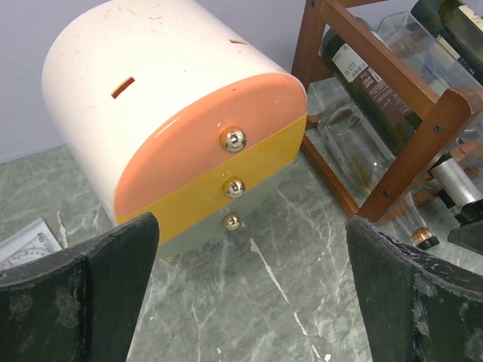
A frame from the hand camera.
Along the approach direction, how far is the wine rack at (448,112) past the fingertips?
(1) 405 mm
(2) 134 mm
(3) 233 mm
(2)

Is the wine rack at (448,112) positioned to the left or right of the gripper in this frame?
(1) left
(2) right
(2)

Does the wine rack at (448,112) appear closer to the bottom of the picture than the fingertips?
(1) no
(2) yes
(1)

